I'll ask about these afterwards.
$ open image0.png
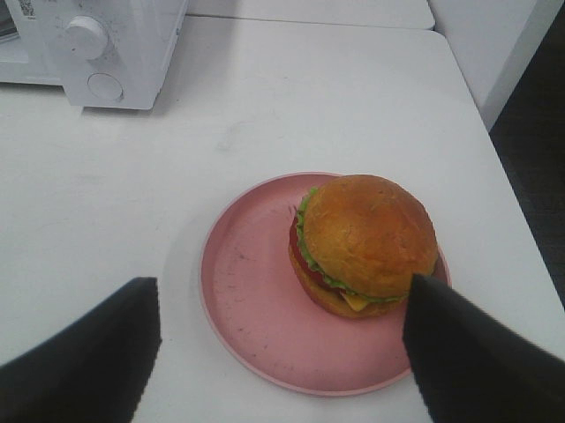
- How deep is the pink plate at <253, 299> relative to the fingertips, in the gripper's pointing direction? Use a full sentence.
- Counting only the direction the gripper points, the pink plate at <253, 299> is ahead of the jaw tips by 0.221 m.
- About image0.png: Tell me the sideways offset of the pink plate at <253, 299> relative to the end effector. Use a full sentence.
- Seen from the wrist camera, the pink plate at <253, 299> is offset from the fingertips by 0.021 m left.
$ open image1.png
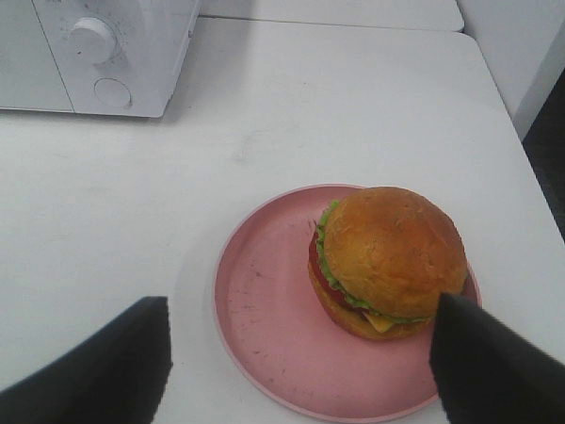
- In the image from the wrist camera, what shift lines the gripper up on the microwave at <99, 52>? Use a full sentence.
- To aim the arm at the microwave at <99, 52>, jog it 0.176 m left and 0.051 m up.
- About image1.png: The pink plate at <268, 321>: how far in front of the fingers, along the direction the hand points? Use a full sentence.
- Along the tool axis, the pink plate at <268, 321> sits beyond the tool tip by 0.220 m.
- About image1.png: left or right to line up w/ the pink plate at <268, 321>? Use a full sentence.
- To reach the pink plate at <268, 321>, the hand has to go left.
